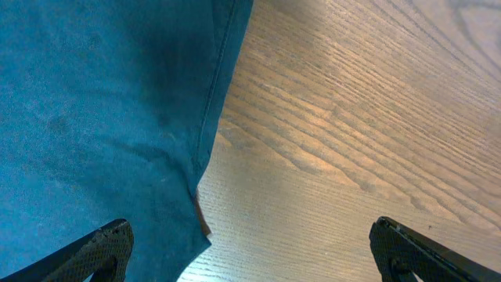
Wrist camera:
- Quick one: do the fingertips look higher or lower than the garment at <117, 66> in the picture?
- lower
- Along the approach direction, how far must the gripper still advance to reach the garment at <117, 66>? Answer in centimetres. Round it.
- 11 cm
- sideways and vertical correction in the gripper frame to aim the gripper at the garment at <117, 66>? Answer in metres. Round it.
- 0.09 m left, then 0.04 m up
